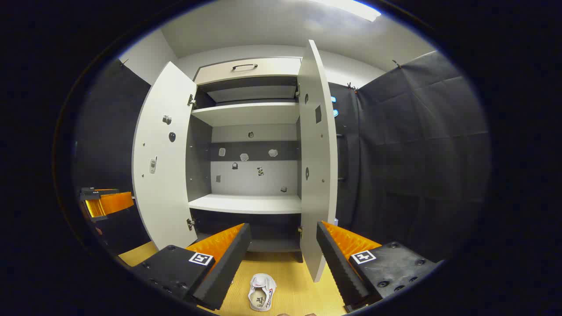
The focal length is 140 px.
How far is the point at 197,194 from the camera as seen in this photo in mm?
562

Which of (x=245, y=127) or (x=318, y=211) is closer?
(x=318, y=211)

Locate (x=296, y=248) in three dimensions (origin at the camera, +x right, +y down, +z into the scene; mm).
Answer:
(62, 390, 450)

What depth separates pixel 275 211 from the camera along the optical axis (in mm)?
454

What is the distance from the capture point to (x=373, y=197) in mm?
849

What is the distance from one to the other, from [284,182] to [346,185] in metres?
0.541

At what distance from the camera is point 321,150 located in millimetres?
272

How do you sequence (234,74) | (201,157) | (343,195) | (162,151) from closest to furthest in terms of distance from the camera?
1. (162,151)
2. (234,74)
3. (201,157)
4. (343,195)

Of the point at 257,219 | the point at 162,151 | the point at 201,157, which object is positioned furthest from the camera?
the point at 257,219

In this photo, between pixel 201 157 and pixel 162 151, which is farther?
pixel 201 157

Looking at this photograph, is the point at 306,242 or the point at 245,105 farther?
the point at 245,105

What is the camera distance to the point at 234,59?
49.3 centimetres

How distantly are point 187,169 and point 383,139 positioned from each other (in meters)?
1.185

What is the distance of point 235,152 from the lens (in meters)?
0.756

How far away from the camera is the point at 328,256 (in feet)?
0.287

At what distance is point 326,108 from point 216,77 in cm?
55.8

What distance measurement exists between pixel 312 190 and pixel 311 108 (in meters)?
0.234

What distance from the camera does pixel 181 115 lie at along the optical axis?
0.422 m

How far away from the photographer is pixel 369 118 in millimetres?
918

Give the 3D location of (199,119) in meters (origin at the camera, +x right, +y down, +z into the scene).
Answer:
(-0.408, -0.241, 0.590)

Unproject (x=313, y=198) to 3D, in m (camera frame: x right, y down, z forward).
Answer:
(0.078, 0.100, 0.315)

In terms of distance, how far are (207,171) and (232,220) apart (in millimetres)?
360

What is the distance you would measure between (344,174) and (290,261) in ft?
2.552
